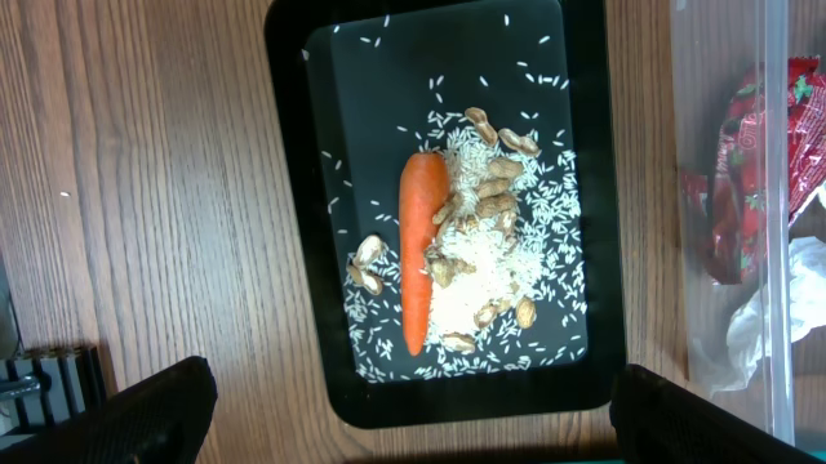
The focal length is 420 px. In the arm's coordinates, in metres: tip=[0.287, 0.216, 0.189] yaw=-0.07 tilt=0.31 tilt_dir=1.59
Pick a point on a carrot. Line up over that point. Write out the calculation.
Carrot: at (426, 179)
Spot straight below the gripper: (420, 248)
Gap right in the image ≈ 0.003 m
Gap up in the image ≈ 0.043 m
Image right, in the arm's axes = (cos(yaw), sin(yaw)) = (cos(-0.07), sin(-0.07)) = (0.998, -0.070)
Image up, in the arm's axes = (-sin(yaw), cos(yaw)) = (0.070, 0.998)
Move = gap right · image right + gap up · image up = 0.003 · (0.998, -0.070) + 0.043 · (0.070, 0.998) = (0.006, 0.043) m
Target = tip + move = (0.287, 0.216) + (0.006, 0.043) = (0.293, 0.259) m
Distance to move = √(0.006² + 0.043²) = 0.043 m
Lined up before moving (within 0.02 m)? 0.043 ≥ 0.02, so no
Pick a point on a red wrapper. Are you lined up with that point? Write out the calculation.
Red wrapper: at (729, 208)
Spot straight below the gripper: (420, 248)
Gap right in the image ≈ 0.176 m
Gap up in the image ≈ 0.029 m
Image right, in the arm's axes = (cos(yaw), sin(yaw)) = (cos(-0.07), sin(-0.07)) = (0.998, -0.070)
Image up, in the arm's axes = (-sin(yaw), cos(yaw)) = (0.070, 0.998)
Move = gap right · image right + gap up · image up = 0.176 · (0.998, -0.070) + 0.029 · (0.070, 0.998) = (0.178, 0.017) m
Target = tip + move = (0.287, 0.216) + (0.178, 0.017) = (0.465, 0.233) m
Distance to move = √(0.178² + 0.017²) = 0.179 m
Lined up (within 0.02 m)? 0.179 ≥ 0.02, so no
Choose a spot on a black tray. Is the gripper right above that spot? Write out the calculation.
Black tray: at (569, 387)
Spot straight below the gripper: (420, 248)
Gap right in the image ≈ 0.104 m
Gap up in the image ≈ -0.099 m
Image right, in the arm's axes = (cos(yaw), sin(yaw)) = (cos(-0.07), sin(-0.07)) = (0.998, -0.070)
Image up, in the arm's axes = (-sin(yaw), cos(yaw)) = (0.070, 0.998)
Move = gap right · image right + gap up · image up = 0.104 · (0.998, -0.070) + (-0.099) · (0.070, 0.998) = (0.097, -0.106) m
Target = tip + move = (0.287, 0.216) + (0.097, -0.106) = (0.384, 0.110) m
Distance to move = √(0.097² + (-0.106)²) = 0.144 m
Lined up (within 0.02 m)? 0.144 ≥ 0.02, so no
